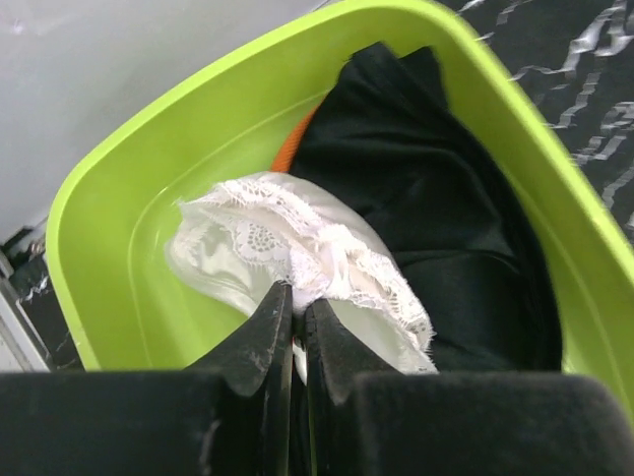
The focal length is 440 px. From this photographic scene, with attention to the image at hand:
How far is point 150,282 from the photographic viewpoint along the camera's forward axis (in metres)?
0.31

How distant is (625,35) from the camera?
1.013ft

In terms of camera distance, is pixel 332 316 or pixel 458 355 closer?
pixel 332 316

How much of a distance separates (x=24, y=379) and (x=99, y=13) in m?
0.26

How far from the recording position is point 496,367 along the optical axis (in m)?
0.23

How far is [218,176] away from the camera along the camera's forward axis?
1.042 feet

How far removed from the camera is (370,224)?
0.27 m

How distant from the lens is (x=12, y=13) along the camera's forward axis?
203mm

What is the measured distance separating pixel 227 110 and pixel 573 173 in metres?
0.20

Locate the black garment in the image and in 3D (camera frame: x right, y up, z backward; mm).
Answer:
(422,194), at (62, 26, -262)

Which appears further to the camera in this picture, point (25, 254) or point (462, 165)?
point (25, 254)

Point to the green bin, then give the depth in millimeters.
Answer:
[126, 256], 300 millimeters

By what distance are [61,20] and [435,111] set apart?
0.663 feet

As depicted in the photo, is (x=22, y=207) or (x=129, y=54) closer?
(x=129, y=54)

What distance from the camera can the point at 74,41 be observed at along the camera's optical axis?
0.781ft

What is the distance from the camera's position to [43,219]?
36.6 cm

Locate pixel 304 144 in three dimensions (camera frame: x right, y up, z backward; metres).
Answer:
(-0.008, 0.055, -0.260)

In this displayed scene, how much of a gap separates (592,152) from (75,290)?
343mm

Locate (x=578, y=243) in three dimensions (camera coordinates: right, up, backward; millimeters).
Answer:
(143, -3, -243)
